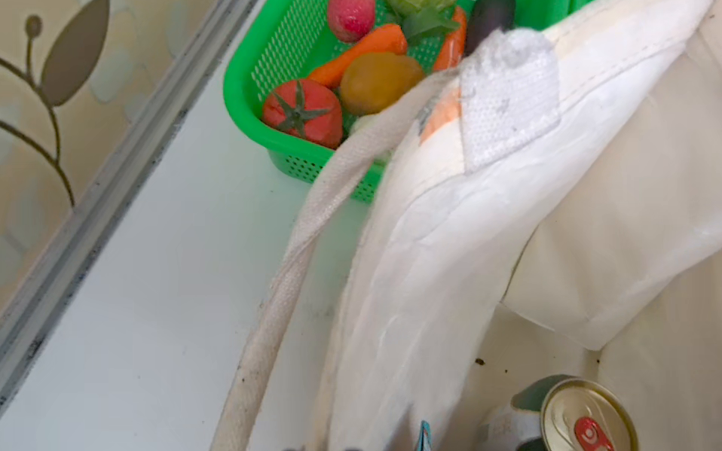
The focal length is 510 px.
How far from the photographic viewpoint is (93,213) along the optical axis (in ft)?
1.579

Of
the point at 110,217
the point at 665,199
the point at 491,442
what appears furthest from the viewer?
the point at 110,217

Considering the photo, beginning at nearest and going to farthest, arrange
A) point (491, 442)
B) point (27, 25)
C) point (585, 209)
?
point (585, 209)
point (491, 442)
point (27, 25)

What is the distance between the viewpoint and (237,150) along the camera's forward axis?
0.485m

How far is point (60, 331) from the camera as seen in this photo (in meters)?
0.390

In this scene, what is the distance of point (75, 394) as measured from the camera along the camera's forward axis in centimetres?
37.3

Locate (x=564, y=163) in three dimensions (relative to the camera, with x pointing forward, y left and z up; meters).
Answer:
(0.214, -0.083, 0.025)

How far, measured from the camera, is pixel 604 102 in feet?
0.668

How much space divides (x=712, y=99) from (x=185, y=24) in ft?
1.738

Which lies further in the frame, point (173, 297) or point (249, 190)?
point (249, 190)

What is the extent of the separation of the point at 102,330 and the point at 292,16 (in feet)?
1.026

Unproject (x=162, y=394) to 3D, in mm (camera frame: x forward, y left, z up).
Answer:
(382, 153, -120)

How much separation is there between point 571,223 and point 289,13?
314 mm

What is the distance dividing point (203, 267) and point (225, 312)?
0.143 ft

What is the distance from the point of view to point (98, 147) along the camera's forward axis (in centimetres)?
48.9

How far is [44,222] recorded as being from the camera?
44.6cm

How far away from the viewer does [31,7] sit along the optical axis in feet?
1.155

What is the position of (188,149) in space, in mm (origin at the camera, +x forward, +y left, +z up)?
(479, 170, 70)

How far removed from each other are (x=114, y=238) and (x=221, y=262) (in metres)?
0.097

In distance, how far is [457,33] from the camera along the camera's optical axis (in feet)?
1.787

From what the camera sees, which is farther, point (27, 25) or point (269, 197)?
point (269, 197)
